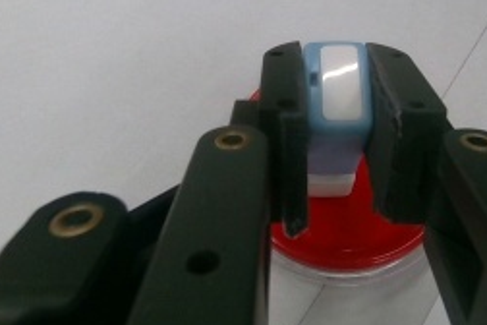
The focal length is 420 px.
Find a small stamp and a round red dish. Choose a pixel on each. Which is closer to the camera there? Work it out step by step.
Small stamp: pixel (335, 107), depth: about 9.9 cm
Round red dish: pixel (348, 231), depth: about 12.8 cm
Comparison: 9.9 < 12.8
Closer to the camera: small stamp
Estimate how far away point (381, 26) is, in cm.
18.3
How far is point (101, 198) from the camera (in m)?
0.066
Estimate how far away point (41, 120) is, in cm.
16.1
